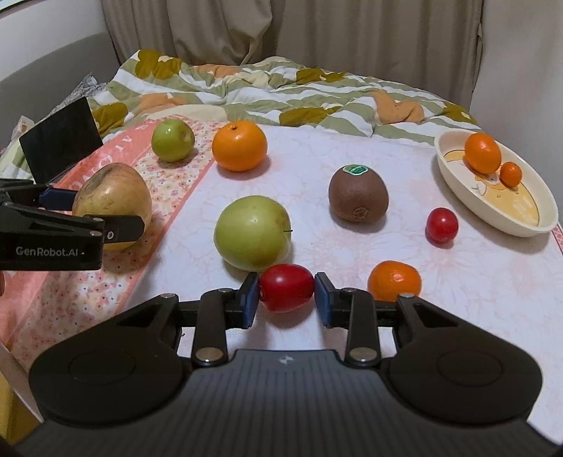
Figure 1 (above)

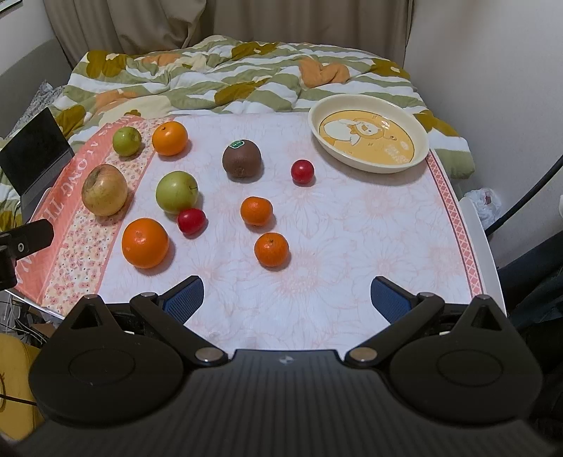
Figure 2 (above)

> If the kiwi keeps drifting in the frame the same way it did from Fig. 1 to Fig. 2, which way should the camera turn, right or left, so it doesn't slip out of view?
Left.
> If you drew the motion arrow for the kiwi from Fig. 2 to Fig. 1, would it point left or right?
Right.
